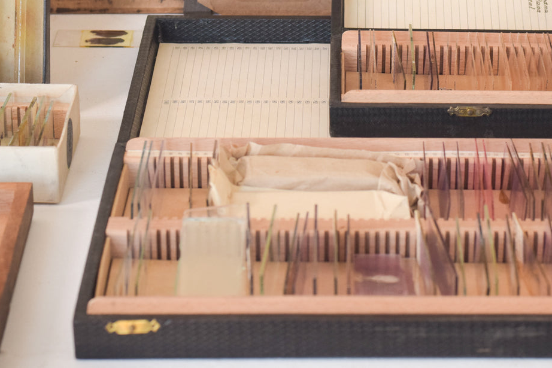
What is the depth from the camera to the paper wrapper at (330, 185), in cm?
78.9
